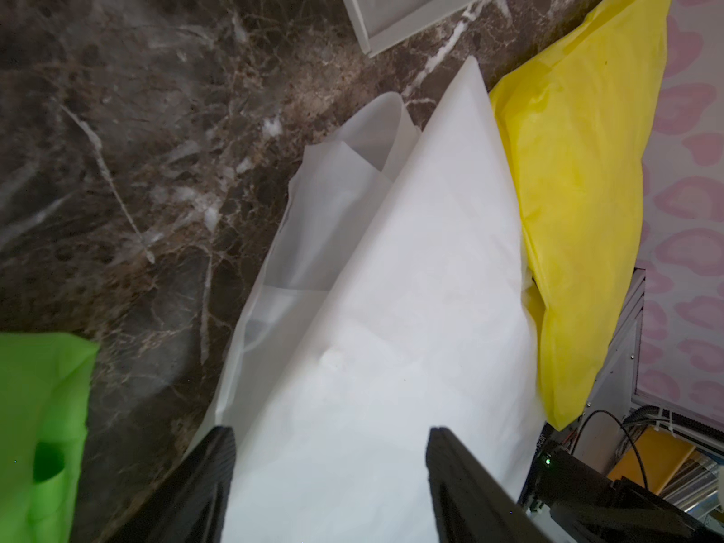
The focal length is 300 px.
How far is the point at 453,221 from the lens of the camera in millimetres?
150

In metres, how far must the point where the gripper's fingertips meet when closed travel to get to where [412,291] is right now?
0.07

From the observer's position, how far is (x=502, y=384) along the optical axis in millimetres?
217

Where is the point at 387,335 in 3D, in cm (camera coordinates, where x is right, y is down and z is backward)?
(1.0, 2.6, -13.4)

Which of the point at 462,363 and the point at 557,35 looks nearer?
the point at 462,363

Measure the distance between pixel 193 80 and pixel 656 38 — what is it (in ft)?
1.17

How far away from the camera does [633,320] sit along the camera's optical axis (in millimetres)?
517

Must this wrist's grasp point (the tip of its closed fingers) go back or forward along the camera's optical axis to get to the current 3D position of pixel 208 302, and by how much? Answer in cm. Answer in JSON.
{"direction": "forward", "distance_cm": 2.4}

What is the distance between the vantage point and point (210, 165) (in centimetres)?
10.9

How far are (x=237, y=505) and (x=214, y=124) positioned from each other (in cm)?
13.1

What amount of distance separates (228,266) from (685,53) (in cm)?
51.0

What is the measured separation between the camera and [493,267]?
0.586ft

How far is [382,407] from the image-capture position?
14.0cm

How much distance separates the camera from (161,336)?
4.35 inches

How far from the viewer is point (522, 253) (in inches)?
8.23

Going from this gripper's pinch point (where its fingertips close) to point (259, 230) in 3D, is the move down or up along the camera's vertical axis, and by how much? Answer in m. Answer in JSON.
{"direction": "up", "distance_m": 0.066}

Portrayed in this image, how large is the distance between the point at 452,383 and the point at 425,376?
0.03 meters

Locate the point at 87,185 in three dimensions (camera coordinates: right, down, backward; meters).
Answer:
(-0.088, -0.026, -0.088)

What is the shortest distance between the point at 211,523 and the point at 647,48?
0.39 metres

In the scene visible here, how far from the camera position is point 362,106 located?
0.464ft

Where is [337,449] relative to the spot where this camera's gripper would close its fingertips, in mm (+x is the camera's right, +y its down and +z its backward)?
(-1, 21, -35)

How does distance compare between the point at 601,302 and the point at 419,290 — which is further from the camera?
the point at 601,302

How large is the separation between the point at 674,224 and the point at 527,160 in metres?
0.41

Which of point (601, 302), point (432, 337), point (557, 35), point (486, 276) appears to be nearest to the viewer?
point (432, 337)

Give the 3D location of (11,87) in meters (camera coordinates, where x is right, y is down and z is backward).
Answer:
(-0.097, -0.048, -0.074)

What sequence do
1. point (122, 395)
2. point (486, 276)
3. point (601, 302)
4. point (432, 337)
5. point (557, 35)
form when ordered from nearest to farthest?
point (122, 395), point (432, 337), point (486, 276), point (557, 35), point (601, 302)

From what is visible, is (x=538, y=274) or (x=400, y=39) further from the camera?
(x=538, y=274)
